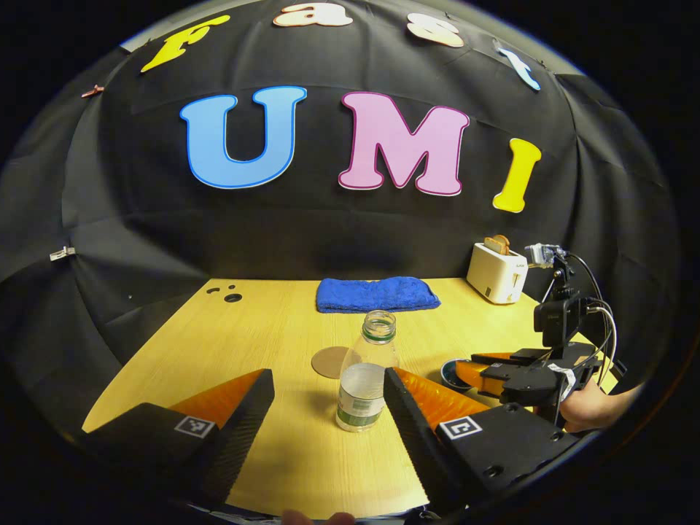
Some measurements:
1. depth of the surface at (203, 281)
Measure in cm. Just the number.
65.1
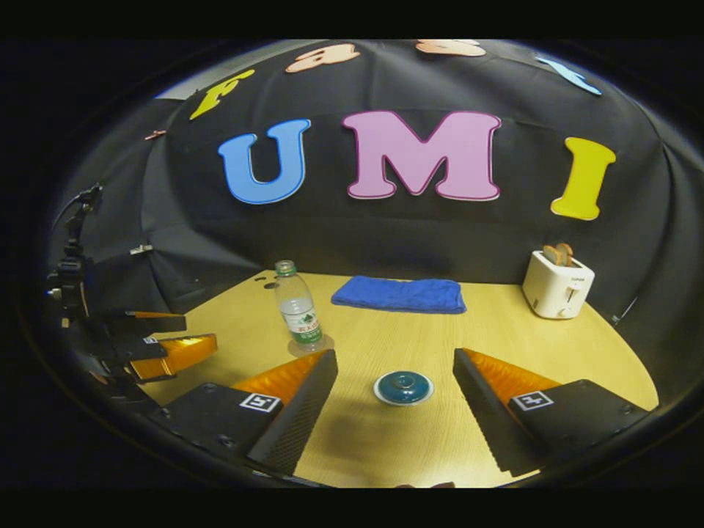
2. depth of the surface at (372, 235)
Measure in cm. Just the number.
63.6
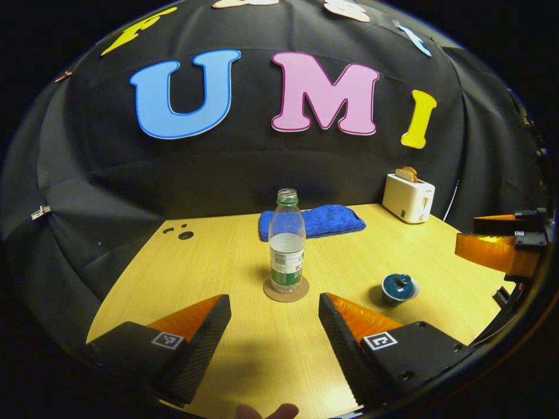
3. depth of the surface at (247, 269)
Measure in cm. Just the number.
41.9
